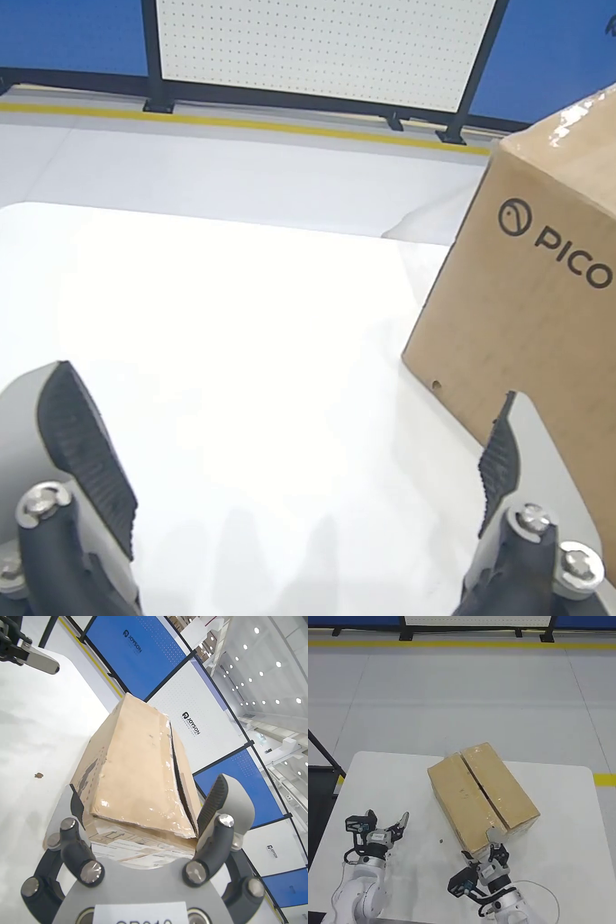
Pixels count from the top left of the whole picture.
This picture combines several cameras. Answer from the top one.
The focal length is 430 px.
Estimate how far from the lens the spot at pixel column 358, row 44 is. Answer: 213cm.
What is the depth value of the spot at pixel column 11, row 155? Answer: 168cm.
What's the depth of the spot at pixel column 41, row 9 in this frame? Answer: 187cm.
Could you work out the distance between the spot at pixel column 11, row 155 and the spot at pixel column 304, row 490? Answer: 197cm.
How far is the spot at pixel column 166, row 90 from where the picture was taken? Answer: 215cm.
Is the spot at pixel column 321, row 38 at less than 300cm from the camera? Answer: Yes.
